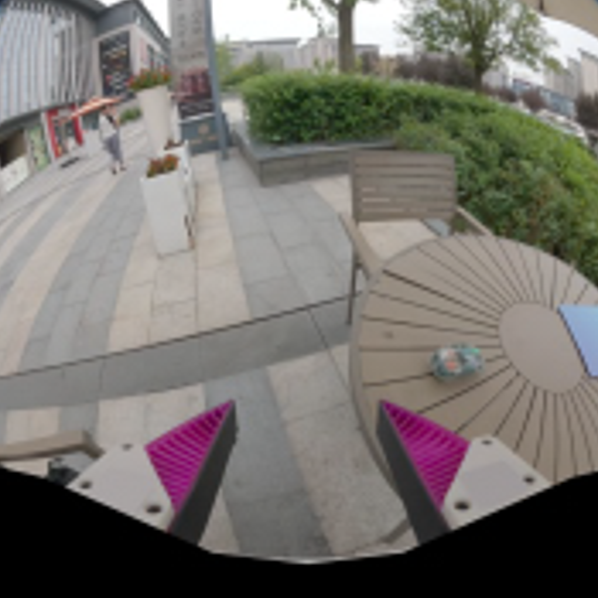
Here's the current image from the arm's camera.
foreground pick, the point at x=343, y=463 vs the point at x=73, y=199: the point at x=343, y=463
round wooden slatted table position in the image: x=507, y=425
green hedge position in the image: x=490, y=134
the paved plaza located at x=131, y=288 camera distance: 190 cm
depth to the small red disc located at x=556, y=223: small red disc not visible
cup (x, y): not visible
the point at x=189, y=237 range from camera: 219 cm
